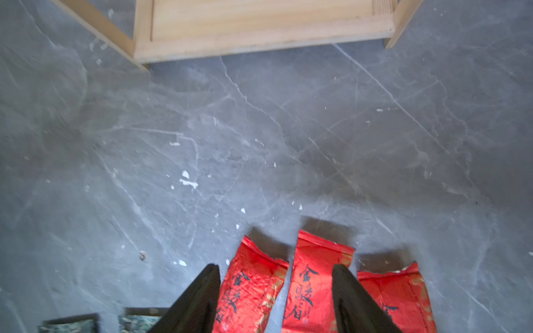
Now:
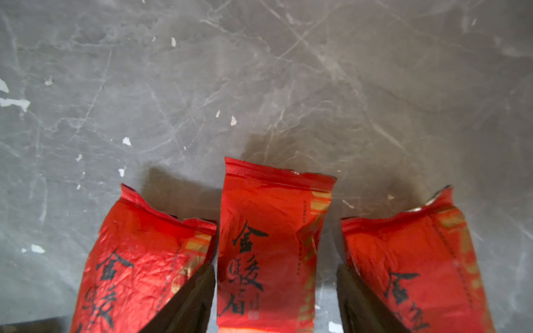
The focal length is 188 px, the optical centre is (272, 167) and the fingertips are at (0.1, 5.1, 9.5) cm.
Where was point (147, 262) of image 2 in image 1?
[256, 279]
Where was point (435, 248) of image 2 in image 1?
[408, 295]
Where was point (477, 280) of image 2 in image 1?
[430, 316]
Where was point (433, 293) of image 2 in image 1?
[406, 319]
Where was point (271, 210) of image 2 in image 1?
[321, 260]
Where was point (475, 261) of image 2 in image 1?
[430, 305]
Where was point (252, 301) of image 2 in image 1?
[306, 311]
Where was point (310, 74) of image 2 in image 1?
[343, 189]
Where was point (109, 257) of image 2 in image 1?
[239, 273]
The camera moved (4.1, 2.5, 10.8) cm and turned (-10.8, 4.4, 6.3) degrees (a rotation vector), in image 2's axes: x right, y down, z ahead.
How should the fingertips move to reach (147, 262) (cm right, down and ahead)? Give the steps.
Same point in image 1: (256, 279)
Lens distortion: small
Without the rotation = (256, 279) rotated by (10.8, -4.4, -6.3) degrees = (253, 238)
Disparity in x = 253 − 147 = 106 px
Pixels from centre = 253 − 272 = -19 px
Depth = (focal length × move right − pixels from centre × move ahead) ÷ disparity = (188 × 4.1 − (-19) × 10.8) ÷ 106 = (770.8 − (-205.2)) ÷ 106 = 976 ÷ 106 = 9.2 cm
Right of the camera ≈ -6.1 cm
Down from the camera ≈ 4.4 cm
Offset = (right, down, depth) − fingertips = (-6.1, 4.4, 9.2) − (0.1, 5.1, 9.5) = (-6.2, -0.7, -0.3) cm
If I closed now, would that point be between the fingertips? no
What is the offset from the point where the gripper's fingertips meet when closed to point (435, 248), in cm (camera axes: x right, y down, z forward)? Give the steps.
Same point in image 1: (408, 295)
Lens distortion: small
Without the rotation = (408, 295) rotated by (10.8, -4.4, -6.3) degrees = (386, 232)
Disparity in x = 386 − 435 = -49 px
Pixels from centre = 386 − 272 = 114 px
Depth = (focal length × move right − pixels from centre × move ahead) ÷ disparity = (188 × 4.1 − 114 × 10.8) ÷ (-49) = (770.8 − 1231.2) ÷ (-49) = -460.4 ÷ (-49) = 9.4 cm
Right of the camera ≈ 8.2 cm
Down from the camera ≈ 3.8 cm
Offset = (right, down, depth) − fingertips = (8.2, 3.8, 9.4) − (0.1, 5.1, 9.5) = (8.1, -1.3, -0.1) cm
If I closed now, would that point be between the fingertips? no
